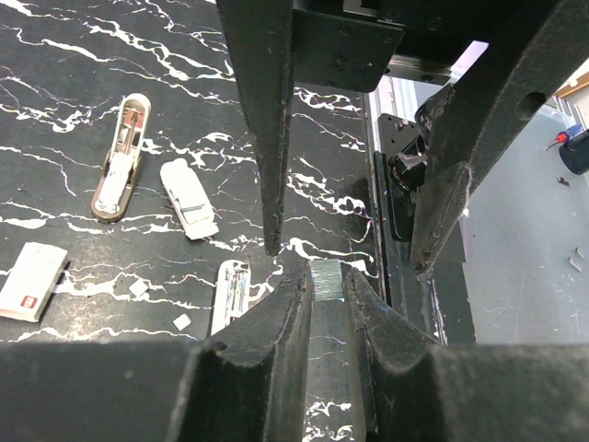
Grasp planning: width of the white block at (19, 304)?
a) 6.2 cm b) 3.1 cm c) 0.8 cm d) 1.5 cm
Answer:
b
